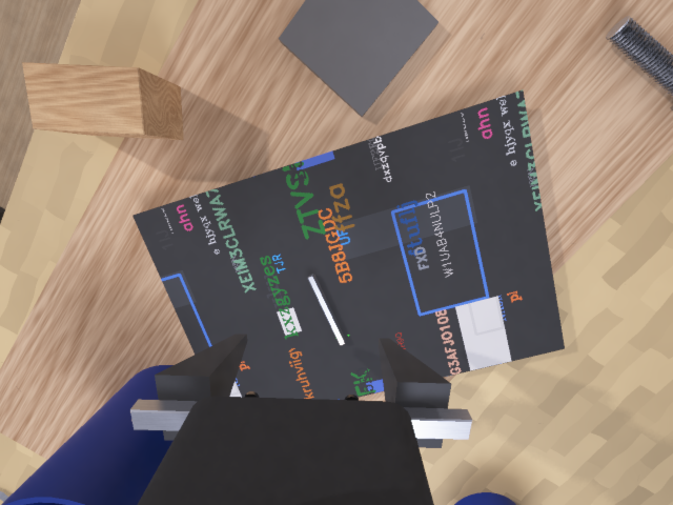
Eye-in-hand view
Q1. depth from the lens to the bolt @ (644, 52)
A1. 17.1cm.

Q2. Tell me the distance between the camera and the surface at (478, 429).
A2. 24.7cm.

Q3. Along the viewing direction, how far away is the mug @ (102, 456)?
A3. 16.8cm.

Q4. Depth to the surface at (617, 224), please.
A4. 20.6cm.

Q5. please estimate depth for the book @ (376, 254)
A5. 20.4cm.

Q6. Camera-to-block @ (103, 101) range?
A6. 16.2cm.

